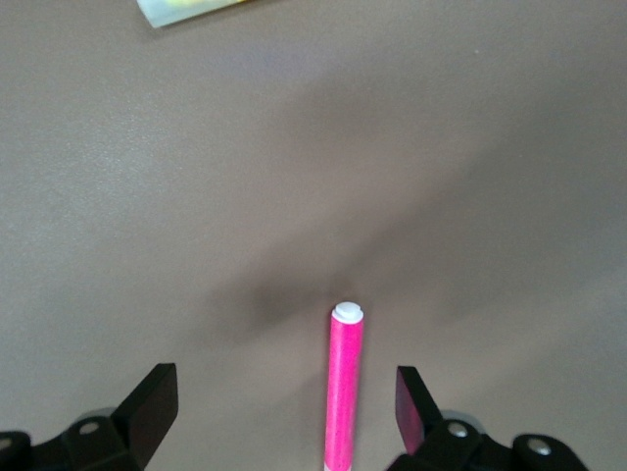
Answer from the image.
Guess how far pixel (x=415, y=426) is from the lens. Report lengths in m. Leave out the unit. 0.120
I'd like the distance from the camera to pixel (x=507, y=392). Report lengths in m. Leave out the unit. 0.216
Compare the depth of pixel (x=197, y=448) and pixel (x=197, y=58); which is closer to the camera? pixel (x=197, y=58)
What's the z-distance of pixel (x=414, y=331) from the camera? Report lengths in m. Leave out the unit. 0.201
